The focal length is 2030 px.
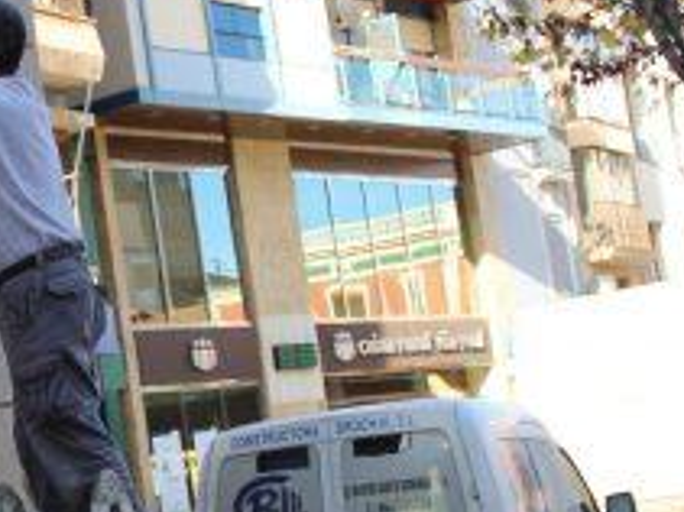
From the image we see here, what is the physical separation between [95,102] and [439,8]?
1346cm

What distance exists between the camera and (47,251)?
5876mm

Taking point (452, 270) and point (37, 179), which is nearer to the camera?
point (37, 179)

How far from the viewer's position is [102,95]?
29289 millimetres

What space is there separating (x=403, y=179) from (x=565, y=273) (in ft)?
23.0

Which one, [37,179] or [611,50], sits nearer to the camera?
[37,179]

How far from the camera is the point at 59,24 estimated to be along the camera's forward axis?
27.7 metres

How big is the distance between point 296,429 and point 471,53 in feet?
99.3

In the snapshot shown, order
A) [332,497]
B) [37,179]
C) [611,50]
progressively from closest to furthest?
[37,179] → [332,497] → [611,50]

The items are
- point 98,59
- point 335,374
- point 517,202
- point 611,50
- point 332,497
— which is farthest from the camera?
point 517,202

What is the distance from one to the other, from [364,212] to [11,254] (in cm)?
3124

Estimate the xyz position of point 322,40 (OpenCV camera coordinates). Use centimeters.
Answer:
(-34, -360, 3443)

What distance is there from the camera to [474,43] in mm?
41354

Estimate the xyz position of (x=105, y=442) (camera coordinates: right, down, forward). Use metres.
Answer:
(-0.67, 0.53, 5.78)

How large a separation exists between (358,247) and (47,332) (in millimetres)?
30878

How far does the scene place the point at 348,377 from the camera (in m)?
35.6

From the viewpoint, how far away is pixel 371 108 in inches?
1405

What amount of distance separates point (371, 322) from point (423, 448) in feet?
81.4

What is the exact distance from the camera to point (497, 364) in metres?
39.8

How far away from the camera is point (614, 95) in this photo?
49532 millimetres

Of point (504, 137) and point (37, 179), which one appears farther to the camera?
point (504, 137)

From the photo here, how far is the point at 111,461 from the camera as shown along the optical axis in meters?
5.74

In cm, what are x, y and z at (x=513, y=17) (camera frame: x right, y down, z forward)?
(119, -168, 1476)
